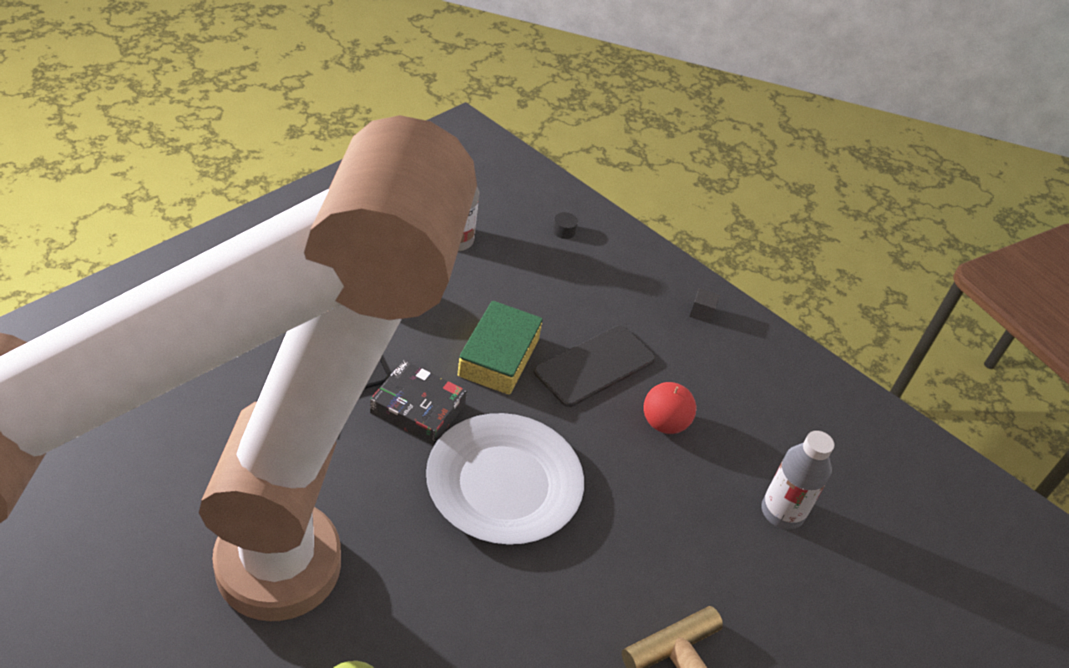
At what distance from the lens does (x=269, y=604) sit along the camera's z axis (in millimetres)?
1007

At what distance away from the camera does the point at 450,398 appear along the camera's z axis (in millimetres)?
1223

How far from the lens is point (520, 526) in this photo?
44.64 inches

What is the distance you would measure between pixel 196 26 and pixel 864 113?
7.074 ft

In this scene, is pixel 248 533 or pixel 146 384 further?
pixel 248 533

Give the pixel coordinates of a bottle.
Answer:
[798, 482]

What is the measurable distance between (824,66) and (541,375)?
2.421 m

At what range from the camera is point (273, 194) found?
4.850ft

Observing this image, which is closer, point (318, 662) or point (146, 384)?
point (146, 384)

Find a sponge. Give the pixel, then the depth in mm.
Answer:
(499, 347), 1275 mm

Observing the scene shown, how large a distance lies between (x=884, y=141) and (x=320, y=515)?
2676 mm

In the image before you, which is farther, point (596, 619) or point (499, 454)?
point (499, 454)

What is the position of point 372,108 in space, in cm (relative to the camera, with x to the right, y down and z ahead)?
(-47.9, -66.4, 302.2)

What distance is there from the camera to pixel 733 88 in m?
3.357

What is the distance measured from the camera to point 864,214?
9.771 ft

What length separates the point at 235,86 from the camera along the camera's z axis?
118.58 inches

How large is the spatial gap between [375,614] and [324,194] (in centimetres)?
52.0

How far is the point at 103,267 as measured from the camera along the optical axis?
244.1 cm

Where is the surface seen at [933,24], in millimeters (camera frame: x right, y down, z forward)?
(1225, -951, 3149)
